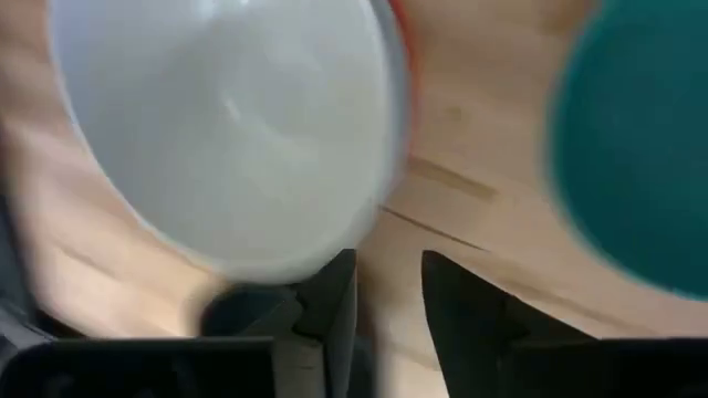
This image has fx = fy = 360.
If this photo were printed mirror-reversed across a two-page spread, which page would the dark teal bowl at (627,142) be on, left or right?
left
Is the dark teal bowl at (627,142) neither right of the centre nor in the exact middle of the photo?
no
